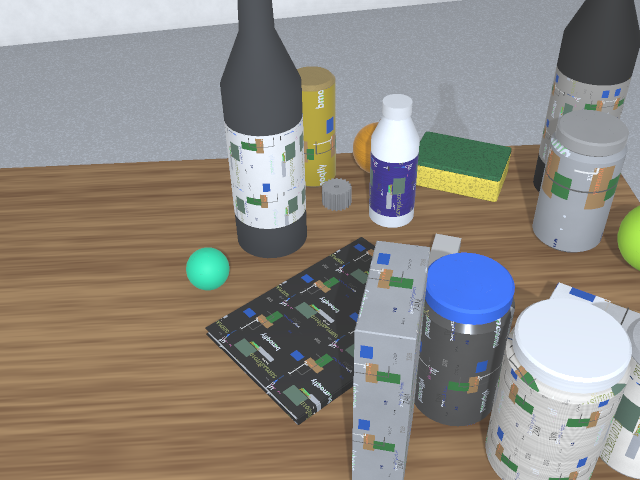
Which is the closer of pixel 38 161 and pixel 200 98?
pixel 38 161

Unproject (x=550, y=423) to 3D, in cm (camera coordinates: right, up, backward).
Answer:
(15.6, -12.4, -49.9)

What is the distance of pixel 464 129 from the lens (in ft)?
8.679

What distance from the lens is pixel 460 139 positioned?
885 millimetres

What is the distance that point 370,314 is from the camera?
0.451 metres

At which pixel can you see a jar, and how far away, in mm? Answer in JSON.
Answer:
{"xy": [580, 180], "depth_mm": 714}

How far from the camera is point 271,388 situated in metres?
0.634

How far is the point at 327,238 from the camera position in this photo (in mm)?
802

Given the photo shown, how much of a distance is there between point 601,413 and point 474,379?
0.103 metres

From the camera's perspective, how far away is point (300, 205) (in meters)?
0.758

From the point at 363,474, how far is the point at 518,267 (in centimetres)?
31.7

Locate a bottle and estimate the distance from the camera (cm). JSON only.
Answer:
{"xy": [394, 164], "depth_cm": 76.1}

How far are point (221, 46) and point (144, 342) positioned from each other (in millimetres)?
2692

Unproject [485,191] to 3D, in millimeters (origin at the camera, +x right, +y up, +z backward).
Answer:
(188, 55, -840)

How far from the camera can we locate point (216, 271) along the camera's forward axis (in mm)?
717

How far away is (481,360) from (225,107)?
326 mm

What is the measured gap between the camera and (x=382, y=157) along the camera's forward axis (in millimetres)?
761

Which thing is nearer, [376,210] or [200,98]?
[376,210]
